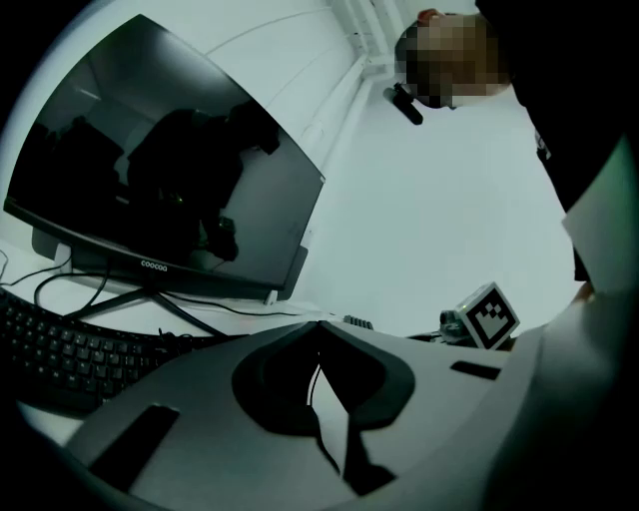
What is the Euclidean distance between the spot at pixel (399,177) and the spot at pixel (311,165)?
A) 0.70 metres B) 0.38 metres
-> A)
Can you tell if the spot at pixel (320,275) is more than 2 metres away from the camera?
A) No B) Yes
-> A)
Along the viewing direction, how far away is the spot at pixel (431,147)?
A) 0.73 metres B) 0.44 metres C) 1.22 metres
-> A)
